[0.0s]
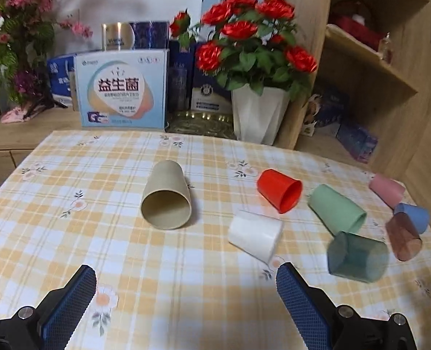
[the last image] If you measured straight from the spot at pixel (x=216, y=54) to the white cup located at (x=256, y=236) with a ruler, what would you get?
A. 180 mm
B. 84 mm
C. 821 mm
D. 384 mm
D
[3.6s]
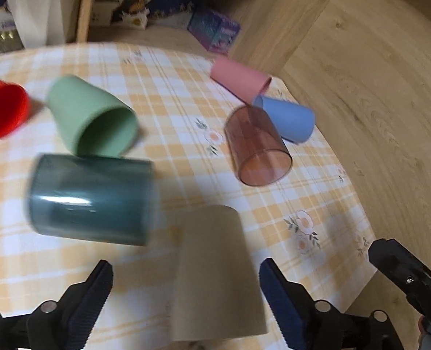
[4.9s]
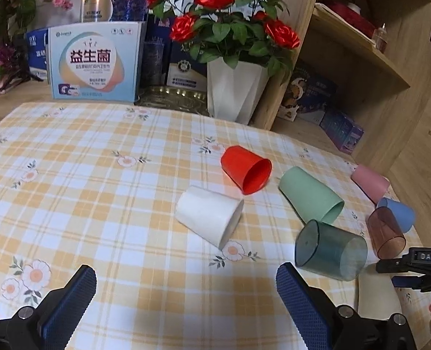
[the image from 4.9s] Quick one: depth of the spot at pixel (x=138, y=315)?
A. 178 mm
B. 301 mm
A
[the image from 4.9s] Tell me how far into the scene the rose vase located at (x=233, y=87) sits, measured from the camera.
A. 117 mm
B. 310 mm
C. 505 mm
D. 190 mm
C
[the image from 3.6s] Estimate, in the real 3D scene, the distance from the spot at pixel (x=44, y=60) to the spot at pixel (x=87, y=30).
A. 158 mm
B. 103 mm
B
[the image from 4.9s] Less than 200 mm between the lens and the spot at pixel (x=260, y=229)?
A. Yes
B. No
B
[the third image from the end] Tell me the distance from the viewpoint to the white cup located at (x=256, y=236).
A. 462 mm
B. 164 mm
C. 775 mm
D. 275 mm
D
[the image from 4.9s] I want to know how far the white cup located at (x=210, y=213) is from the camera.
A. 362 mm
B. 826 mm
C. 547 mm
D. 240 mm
D
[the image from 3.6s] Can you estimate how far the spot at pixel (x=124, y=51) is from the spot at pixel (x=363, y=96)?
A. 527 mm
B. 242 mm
A
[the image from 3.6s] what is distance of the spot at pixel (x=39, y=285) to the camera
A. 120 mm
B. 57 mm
A
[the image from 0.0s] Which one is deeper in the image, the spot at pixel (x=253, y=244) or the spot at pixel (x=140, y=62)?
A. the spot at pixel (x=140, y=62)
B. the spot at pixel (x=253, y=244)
A
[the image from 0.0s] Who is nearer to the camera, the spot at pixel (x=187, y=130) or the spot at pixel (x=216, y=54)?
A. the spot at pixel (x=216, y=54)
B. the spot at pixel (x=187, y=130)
A
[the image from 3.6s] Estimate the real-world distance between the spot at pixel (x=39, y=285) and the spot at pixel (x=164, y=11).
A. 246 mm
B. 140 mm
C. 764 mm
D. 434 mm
C
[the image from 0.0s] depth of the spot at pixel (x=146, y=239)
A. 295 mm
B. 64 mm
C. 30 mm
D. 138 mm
A
